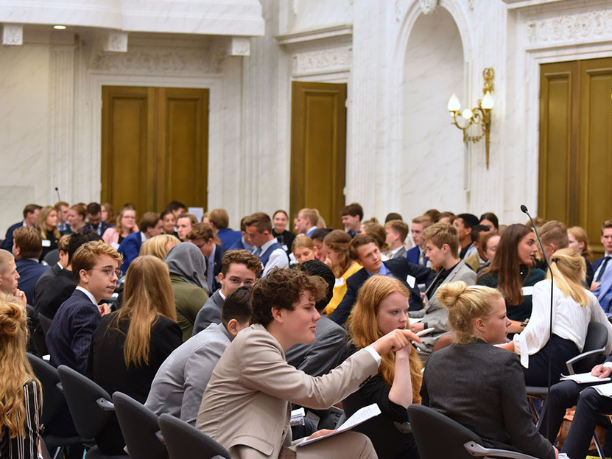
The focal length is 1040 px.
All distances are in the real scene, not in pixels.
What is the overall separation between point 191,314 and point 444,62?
7.98 metres

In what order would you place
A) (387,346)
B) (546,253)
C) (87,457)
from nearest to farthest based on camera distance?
1. (387,346)
2. (87,457)
3. (546,253)

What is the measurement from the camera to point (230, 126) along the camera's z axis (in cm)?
1627

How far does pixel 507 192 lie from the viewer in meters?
12.0

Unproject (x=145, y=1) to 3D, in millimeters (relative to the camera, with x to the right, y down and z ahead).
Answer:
(-2255, -3207, 14724)

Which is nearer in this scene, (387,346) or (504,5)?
(387,346)

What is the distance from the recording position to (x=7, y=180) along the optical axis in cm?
1545

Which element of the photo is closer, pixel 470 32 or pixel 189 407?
pixel 189 407

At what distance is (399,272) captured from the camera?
8.28 metres

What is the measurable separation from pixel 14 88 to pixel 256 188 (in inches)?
152

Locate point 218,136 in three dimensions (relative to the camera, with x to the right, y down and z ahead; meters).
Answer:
(-1.36, -1.45, 16.29)

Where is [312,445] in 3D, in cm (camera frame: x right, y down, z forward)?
(2, 81, 389)

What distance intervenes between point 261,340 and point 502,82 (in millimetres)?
8839

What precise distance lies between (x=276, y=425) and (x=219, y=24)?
11.7 meters

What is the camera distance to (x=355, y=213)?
11323 millimetres

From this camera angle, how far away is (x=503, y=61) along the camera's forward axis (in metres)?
11.9

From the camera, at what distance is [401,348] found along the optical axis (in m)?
4.00

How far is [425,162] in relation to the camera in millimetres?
13673

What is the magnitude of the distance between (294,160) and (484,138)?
3.26m

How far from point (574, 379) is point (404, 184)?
26.1 feet

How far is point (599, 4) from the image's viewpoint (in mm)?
10904

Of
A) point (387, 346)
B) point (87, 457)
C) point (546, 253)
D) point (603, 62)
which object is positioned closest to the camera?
point (387, 346)

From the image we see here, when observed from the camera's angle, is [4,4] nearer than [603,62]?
No
